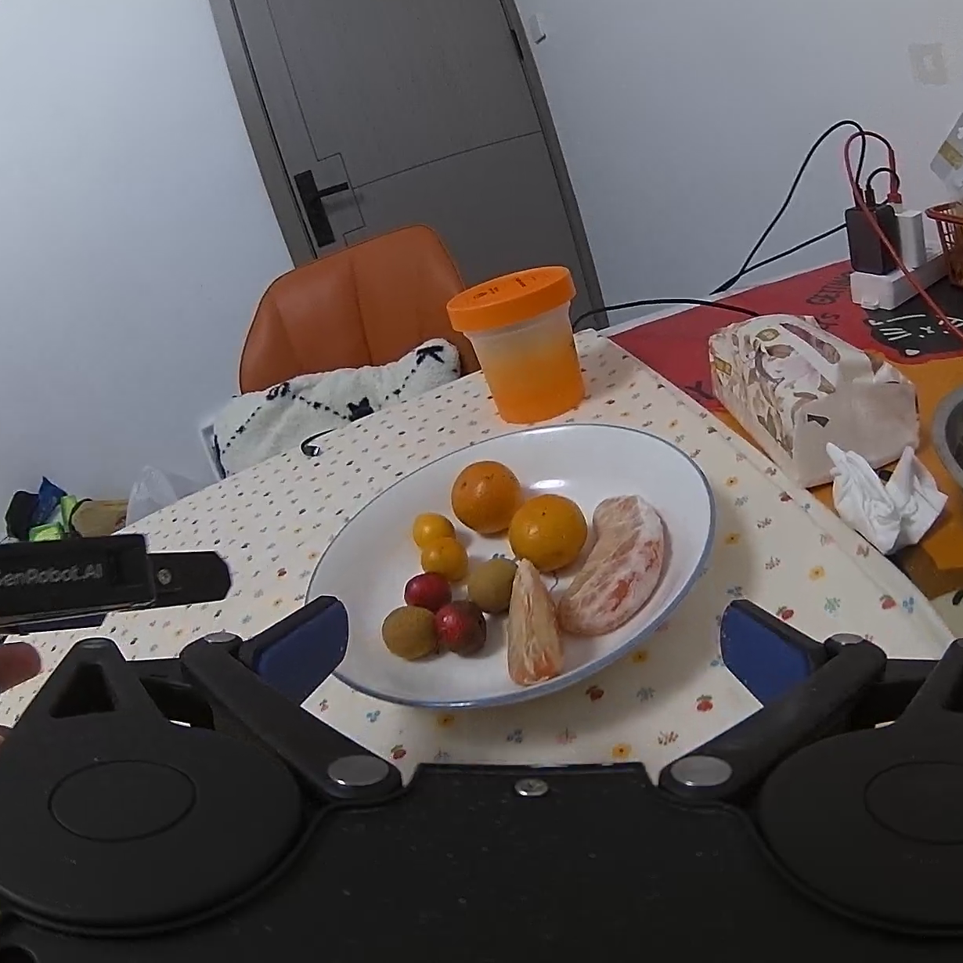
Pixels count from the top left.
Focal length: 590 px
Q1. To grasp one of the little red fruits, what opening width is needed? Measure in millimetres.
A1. 22

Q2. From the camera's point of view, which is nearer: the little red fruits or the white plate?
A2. little red fruits

